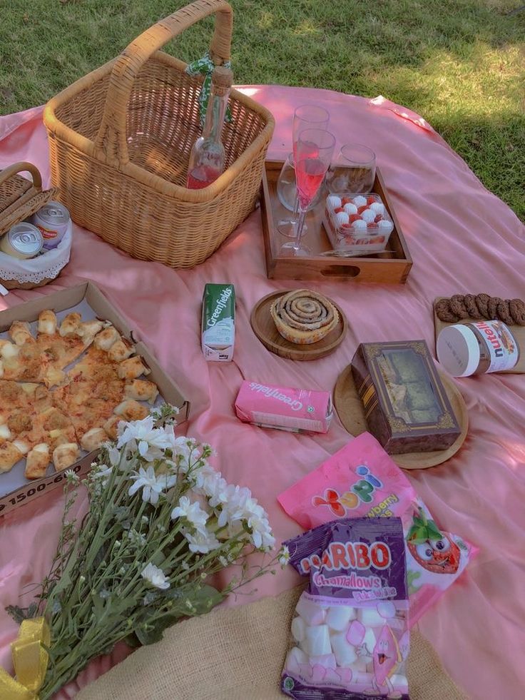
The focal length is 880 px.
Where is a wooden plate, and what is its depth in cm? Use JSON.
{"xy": [359, 423], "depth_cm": 127.7}
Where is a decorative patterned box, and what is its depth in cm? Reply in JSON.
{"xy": [403, 396], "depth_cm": 122.8}
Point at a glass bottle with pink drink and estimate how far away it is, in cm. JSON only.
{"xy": [212, 134], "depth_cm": 138.1}
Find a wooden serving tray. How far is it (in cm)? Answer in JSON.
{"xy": [322, 242], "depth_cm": 148.8}
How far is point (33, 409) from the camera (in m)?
1.217
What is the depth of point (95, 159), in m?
1.295
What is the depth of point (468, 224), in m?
1.630
